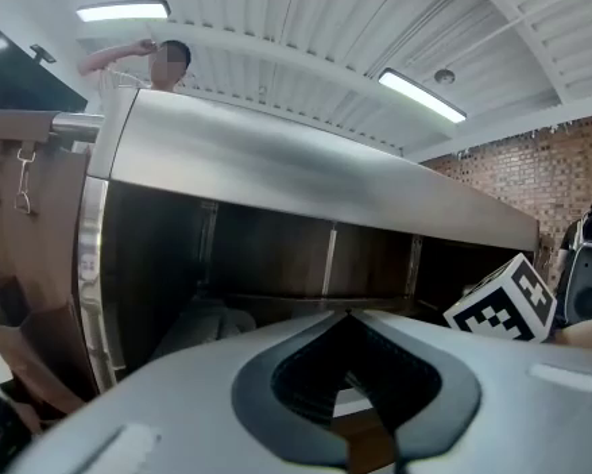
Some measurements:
Input: What's the camera's distance to the spot at x=273, y=174?
Output: Roughly 15.6 cm from the viewpoint.
Input: How much distance lies between the spot at x=378, y=331 and the cart at x=318, y=170, point to point?
Output: ~12.5 cm
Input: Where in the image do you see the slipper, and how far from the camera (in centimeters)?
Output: I can't see the slipper here.
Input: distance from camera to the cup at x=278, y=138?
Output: I can't spot any cup.
